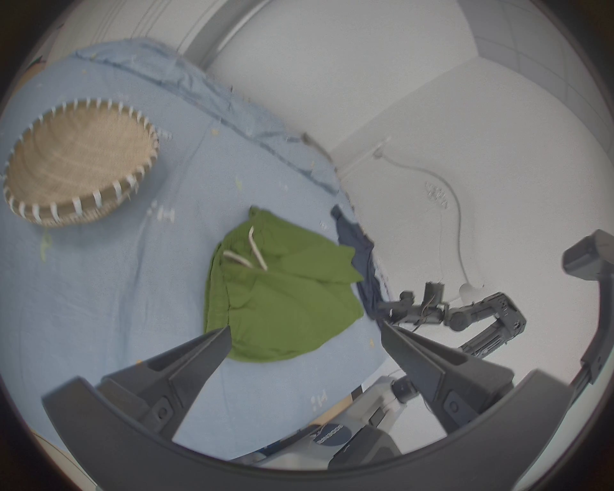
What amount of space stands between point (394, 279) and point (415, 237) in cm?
28.4

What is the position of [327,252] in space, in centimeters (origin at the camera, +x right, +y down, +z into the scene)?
(6.0, 1.9, 46.6)

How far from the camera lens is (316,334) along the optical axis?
0.319m

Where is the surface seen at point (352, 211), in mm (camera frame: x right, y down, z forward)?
(327, -246, 1156)

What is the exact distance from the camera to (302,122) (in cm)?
143.5

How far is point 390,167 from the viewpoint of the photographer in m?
1.116

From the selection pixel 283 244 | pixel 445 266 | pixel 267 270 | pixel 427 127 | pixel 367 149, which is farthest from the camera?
pixel 367 149

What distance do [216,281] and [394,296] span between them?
3.197ft

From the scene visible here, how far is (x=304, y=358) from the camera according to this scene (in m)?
0.291

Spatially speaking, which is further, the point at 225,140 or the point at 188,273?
the point at 225,140

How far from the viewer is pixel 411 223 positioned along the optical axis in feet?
3.019

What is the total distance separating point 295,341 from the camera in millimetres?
270

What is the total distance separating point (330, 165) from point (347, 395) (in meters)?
1.169

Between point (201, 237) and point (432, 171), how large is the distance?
128.9cm

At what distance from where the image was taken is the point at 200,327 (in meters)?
0.194

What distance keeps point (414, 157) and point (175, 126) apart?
1.378 metres

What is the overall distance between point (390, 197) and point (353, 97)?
1.152m

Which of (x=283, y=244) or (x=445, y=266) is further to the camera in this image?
(x=445, y=266)

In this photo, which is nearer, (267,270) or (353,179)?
(267,270)

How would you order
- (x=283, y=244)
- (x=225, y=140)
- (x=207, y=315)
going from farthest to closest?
(x=225, y=140) > (x=283, y=244) > (x=207, y=315)

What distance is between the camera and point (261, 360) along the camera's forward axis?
0.701ft

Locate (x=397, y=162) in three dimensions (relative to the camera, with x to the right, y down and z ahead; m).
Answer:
(0.689, -0.635, 1.090)

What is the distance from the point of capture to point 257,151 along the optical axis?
57.7 cm
